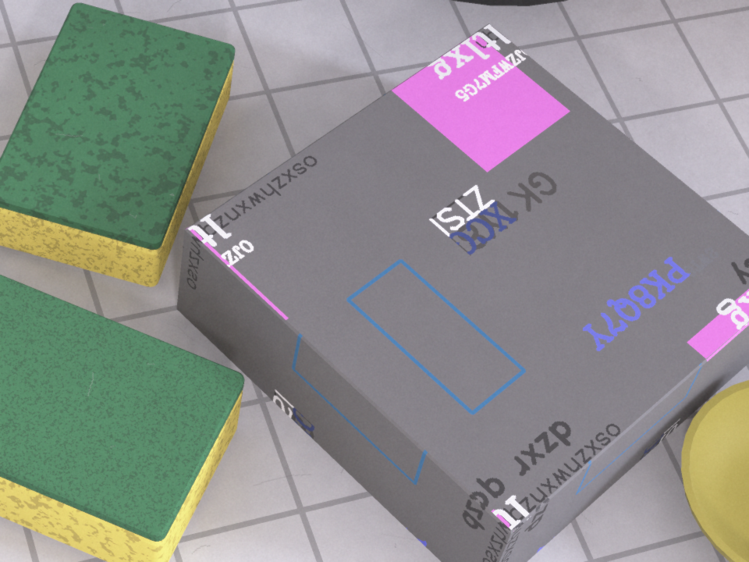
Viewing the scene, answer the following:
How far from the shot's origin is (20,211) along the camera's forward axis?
2.339 ft

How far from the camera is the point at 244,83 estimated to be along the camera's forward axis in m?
0.799

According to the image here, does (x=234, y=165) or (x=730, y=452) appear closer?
(x=730, y=452)

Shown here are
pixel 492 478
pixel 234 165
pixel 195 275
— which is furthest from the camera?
pixel 234 165

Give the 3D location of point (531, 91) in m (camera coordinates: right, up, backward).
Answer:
(0.061, 0.073, -0.749)

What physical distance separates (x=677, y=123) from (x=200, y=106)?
0.683 ft

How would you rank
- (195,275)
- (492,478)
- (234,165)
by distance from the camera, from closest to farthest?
(492,478), (195,275), (234,165)

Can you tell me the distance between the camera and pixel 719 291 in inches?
27.77

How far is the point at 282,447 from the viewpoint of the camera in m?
0.702

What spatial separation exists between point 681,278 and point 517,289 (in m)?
0.062

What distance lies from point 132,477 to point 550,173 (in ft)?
0.649

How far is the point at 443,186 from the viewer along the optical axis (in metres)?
0.716

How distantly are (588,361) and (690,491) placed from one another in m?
0.060

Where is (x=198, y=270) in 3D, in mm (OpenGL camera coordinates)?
(-63, 4, -698)

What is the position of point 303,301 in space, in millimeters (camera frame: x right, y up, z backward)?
(-25, -7, -677)

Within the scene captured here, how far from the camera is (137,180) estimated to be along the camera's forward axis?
0.724 m

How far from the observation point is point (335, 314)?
67.6 centimetres

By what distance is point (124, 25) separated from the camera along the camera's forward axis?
30.21 inches

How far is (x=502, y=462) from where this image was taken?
2.134ft

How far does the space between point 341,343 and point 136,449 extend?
0.079 metres

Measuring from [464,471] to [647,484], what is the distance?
0.099 m

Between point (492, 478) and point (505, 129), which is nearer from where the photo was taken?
point (492, 478)
